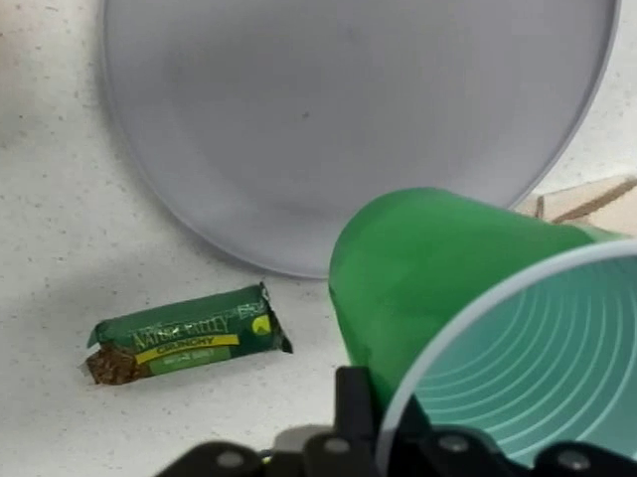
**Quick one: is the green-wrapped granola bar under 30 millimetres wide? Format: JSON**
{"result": false}

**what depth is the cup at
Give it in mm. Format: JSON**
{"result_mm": 158}

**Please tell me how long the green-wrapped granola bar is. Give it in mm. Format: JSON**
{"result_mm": 117}

